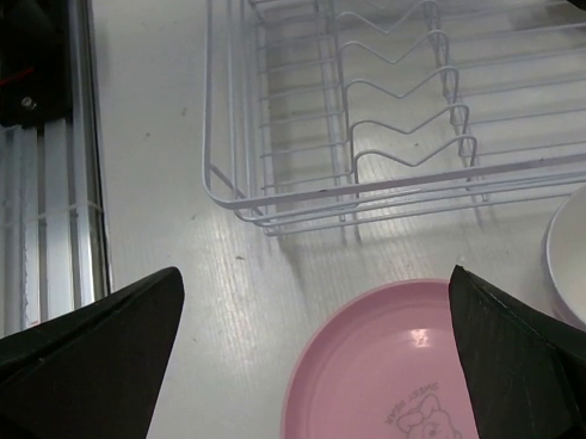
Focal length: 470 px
Tell me: which way should the gripper move sideways to avoid the rack at pixel (455, 87), left or right?
Left.
Does the pink plate at pixel (381, 434) lie within 100 millimetres of the gripper's fingertips in a direct line? Yes or no?
No.
